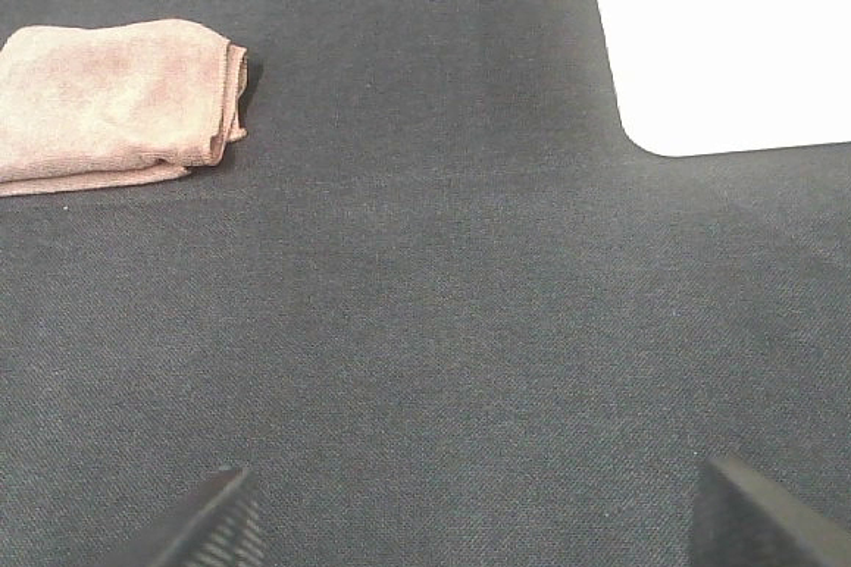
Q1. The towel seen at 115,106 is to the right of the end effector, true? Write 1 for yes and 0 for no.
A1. 0

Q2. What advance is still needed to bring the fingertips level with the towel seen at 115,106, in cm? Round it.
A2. 39 centimetres more.

